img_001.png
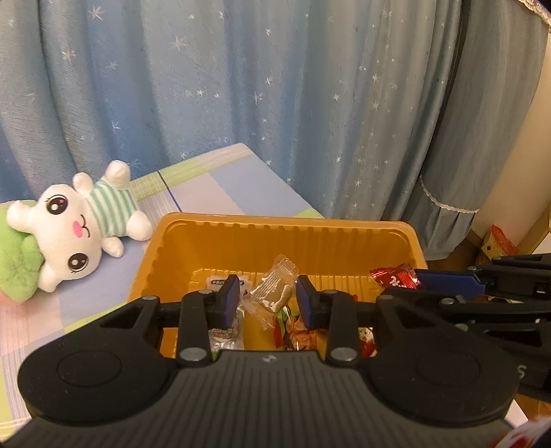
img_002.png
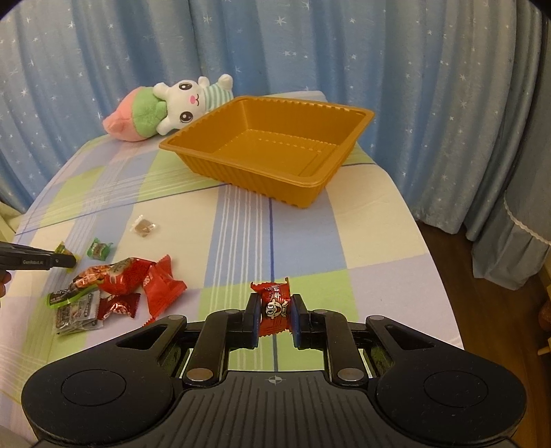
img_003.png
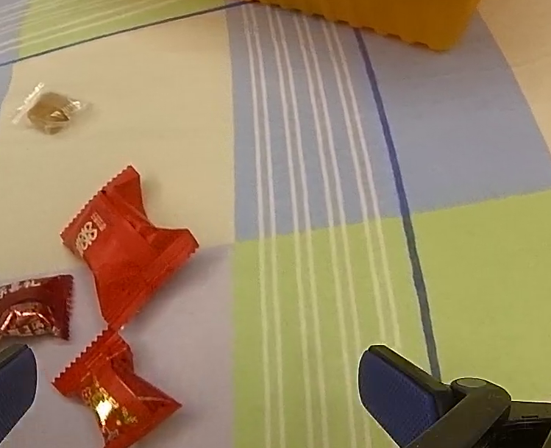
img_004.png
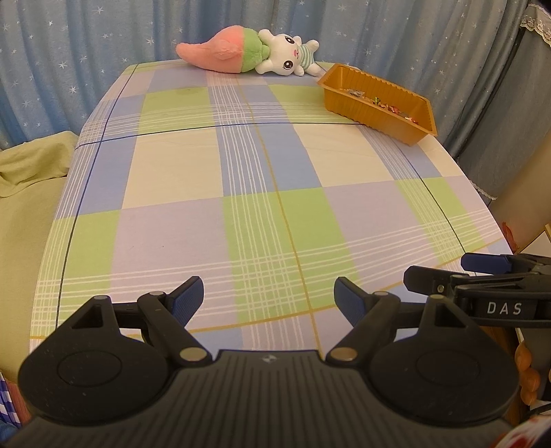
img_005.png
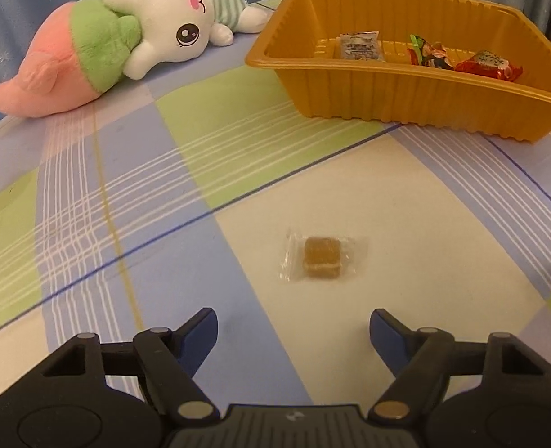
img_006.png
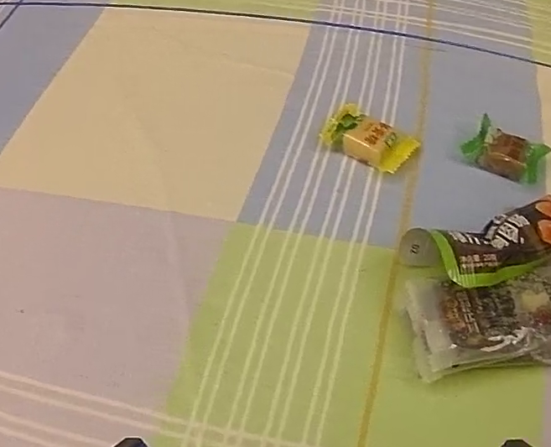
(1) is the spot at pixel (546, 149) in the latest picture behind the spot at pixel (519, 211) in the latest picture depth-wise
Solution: Yes
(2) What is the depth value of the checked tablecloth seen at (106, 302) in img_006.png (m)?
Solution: ~0.271 meters
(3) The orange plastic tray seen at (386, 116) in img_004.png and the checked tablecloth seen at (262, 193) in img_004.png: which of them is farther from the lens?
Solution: The orange plastic tray
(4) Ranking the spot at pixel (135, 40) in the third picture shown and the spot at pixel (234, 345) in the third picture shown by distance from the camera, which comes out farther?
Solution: The spot at pixel (135, 40) in the third picture shown
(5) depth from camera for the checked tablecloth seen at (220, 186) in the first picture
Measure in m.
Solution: ~0.404 meters
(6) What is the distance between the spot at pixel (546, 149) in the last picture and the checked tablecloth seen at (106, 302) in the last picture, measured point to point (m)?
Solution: ~0.234 meters
